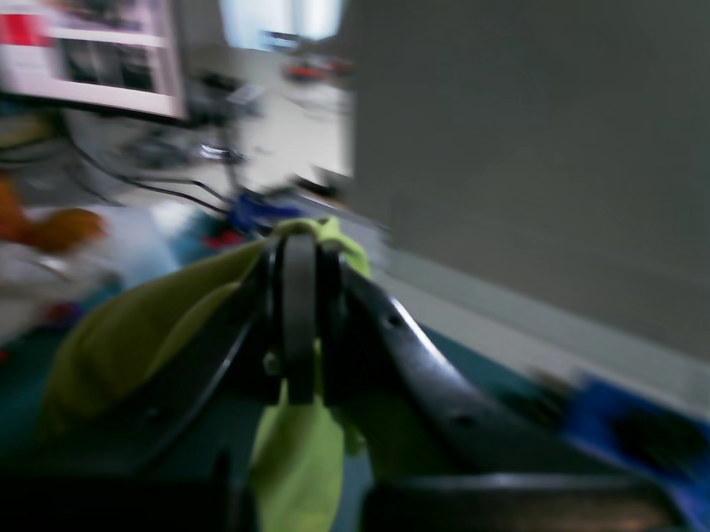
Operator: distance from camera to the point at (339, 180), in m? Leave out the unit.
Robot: 0.750
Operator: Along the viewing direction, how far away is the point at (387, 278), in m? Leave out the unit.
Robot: 0.582
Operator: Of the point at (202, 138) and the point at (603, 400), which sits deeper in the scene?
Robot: point at (202, 138)
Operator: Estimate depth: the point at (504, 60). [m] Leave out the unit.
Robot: 0.441
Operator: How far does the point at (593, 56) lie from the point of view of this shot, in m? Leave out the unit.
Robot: 0.401
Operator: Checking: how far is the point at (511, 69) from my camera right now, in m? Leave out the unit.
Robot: 0.441
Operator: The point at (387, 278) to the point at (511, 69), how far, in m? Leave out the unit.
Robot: 0.288
